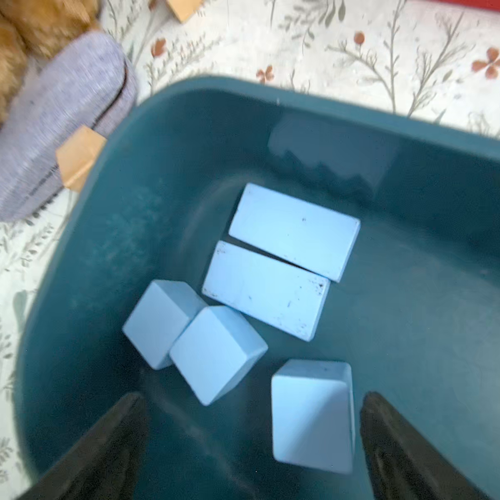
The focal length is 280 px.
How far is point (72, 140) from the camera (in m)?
0.17
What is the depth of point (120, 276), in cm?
14.6
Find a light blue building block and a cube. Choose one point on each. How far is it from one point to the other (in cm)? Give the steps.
Light blue building block: pixel (169, 306), depth ~ 12.9 cm
Cube: pixel (311, 386), depth ~ 9.8 cm
Offset across the image ~ 6.3 cm
Depth offset = 12.9 - 9.8 = 3.1 cm
Total distance = sqrt(offset across the image**2 + depth offset**2) = sqrt(6.3**2 + 3.1**2) = 7.0 cm
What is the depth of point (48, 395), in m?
0.12
